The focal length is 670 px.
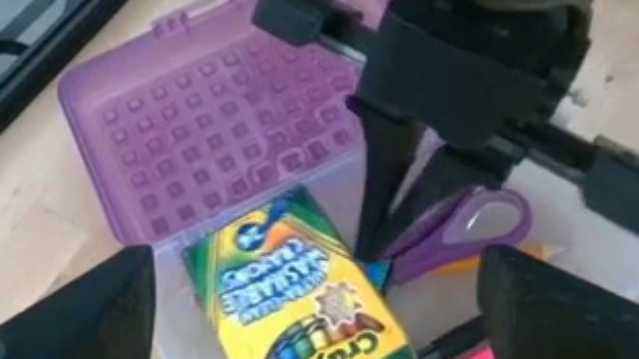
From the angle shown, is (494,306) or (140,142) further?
(140,142)

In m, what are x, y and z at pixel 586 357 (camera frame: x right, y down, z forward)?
(0.031, 0.021, 0.081)

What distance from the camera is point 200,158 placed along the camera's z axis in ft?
1.27

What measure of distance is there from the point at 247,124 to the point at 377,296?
14.8 centimetres

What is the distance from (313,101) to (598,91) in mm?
167

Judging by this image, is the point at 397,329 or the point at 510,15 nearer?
the point at 510,15

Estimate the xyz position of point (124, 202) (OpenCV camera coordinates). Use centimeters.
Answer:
(-11.2, 1.3, 37.3)

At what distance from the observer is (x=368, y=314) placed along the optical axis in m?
0.29

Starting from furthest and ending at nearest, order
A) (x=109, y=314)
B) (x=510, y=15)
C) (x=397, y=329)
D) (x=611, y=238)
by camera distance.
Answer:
1. (x=611, y=238)
2. (x=397, y=329)
3. (x=510, y=15)
4. (x=109, y=314)

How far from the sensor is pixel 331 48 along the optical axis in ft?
0.96

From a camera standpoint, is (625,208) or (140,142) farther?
(140,142)

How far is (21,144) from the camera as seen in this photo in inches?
16.92

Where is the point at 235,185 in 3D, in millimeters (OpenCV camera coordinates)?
(-49, 3, 379)

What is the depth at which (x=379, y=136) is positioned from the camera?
0.921 ft

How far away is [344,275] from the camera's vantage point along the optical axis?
306 millimetres

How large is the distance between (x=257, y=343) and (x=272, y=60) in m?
0.19

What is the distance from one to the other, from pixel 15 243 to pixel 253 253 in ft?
0.55

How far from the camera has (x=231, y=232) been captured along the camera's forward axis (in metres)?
0.32

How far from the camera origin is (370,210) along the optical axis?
299 millimetres

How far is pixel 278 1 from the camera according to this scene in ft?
0.92

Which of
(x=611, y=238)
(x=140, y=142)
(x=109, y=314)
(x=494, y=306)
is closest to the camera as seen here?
(x=109, y=314)

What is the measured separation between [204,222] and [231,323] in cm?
5.8

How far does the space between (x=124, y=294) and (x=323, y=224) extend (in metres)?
0.23
